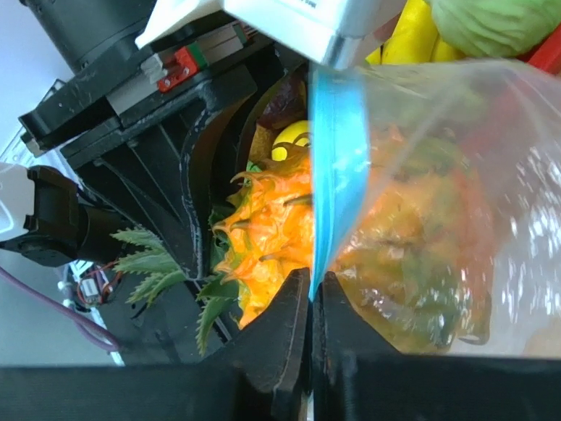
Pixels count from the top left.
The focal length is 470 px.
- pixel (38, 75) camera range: 724 mm
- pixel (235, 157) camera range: 206 mm
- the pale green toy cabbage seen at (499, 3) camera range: 284 mm
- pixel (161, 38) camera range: 144 mm
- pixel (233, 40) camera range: 157 mm
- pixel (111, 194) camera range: 218 mm
